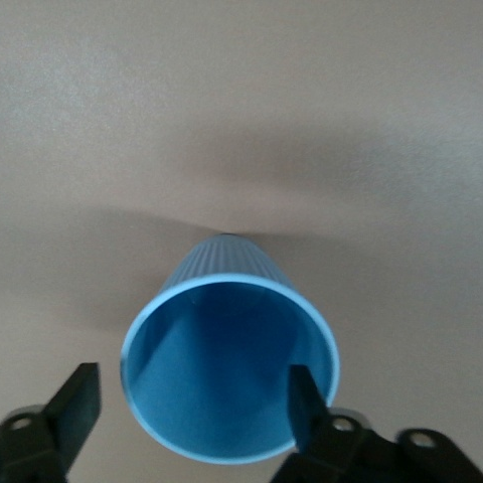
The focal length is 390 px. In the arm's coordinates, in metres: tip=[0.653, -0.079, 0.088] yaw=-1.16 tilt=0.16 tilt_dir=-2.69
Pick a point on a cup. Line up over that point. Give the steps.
Cup: pixel (229, 367)
Going straight down, the gripper lands at: (196, 346)
Gap right in the image ≈ 0.017 m
Gap up in the image ≈ -0.009 m
Image right, in the arm's axes = (cos(yaw), sin(yaw)) = (cos(-1.16), sin(-1.16)) = (0.399, -0.917)
Image up, in the arm's axes = (-sin(yaw), cos(yaw)) = (0.917, 0.399)
Move = gap right · image right + gap up · image up = 0.017 · (0.399, -0.917) + (-0.009) · (0.917, 0.399) = (-0.001, -0.019) m
New position = tip + move = (0.653, -0.079) + (-0.001, -0.019) = (0.652, -0.098) m
Distance to move = √((-0.001)² + (-0.019)²) = 0.019 m
Lined up before the move (within 0.02 m)? 0.019 < 0.02, so yes
